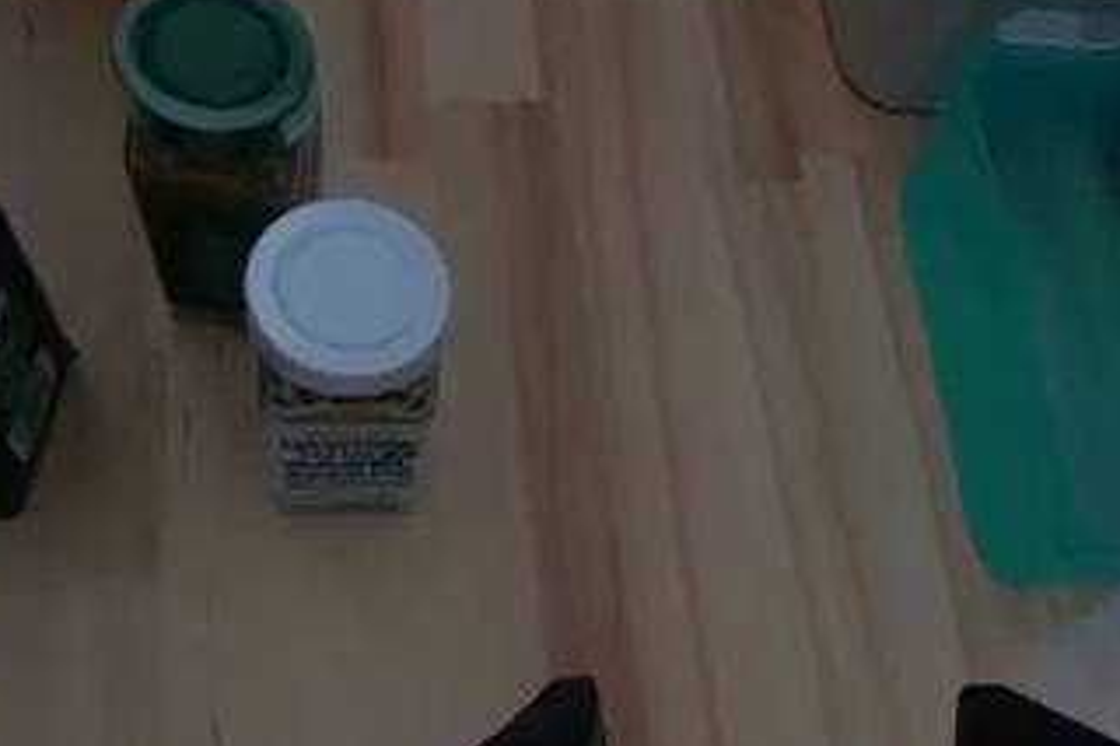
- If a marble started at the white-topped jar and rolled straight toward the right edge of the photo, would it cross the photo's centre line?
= yes
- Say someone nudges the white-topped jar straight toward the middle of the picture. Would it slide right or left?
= right
